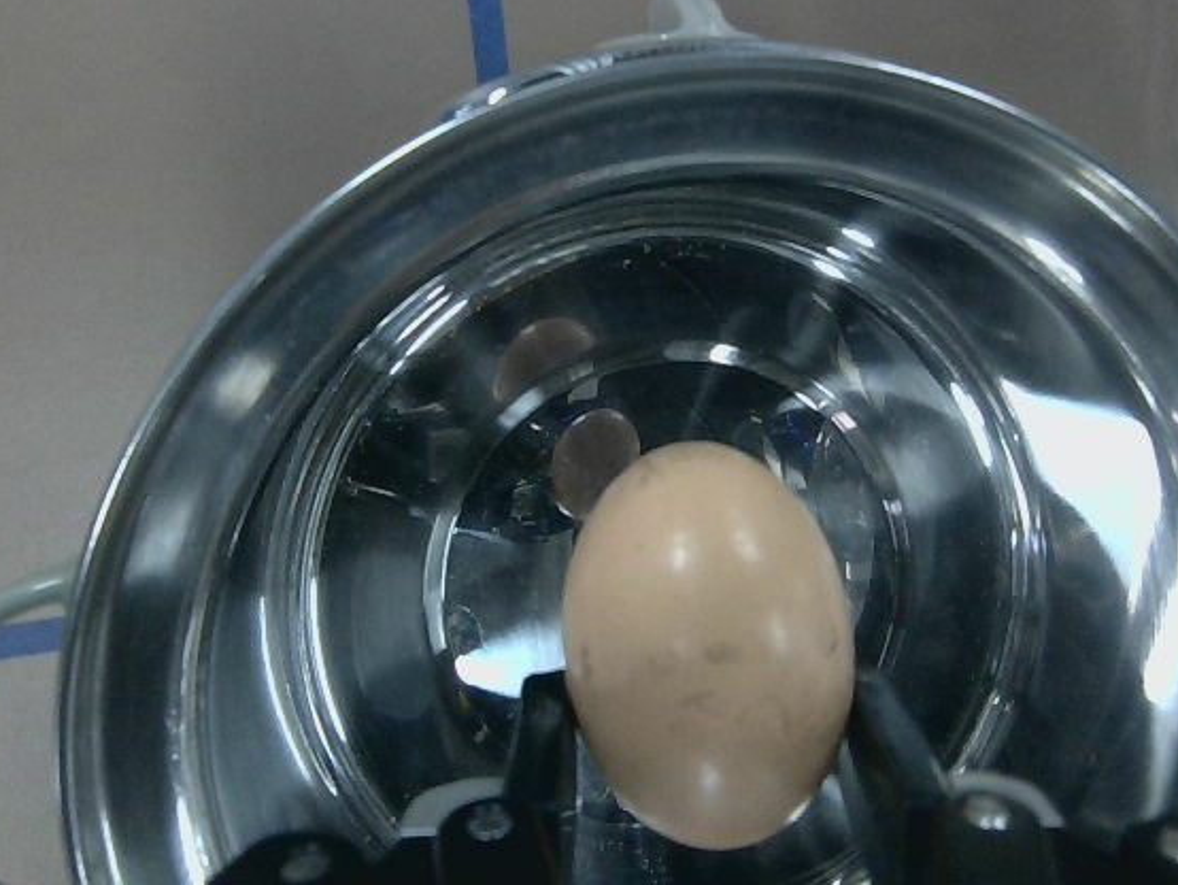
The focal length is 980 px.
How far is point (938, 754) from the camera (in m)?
0.26
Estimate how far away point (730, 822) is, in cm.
14.0
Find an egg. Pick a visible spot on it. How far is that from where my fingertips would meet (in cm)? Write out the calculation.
Where the fingertips would meet: pixel (704, 731), depth ≈ 16.0 cm
Egg: pixel (704, 609), depth ≈ 14.1 cm
Forward = object depth - fingertip depth = 14.1 - 16.0 = -1.9 cm
Right of the fingertips ≈ -0.1 cm
Down from the fingertips ≈ -2.4 cm
Total distance = √(forward² + right² + down²) = √((-1.9)² + (-0.1)² + (-2.4)²) = 3.1 cm
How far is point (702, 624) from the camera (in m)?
0.14
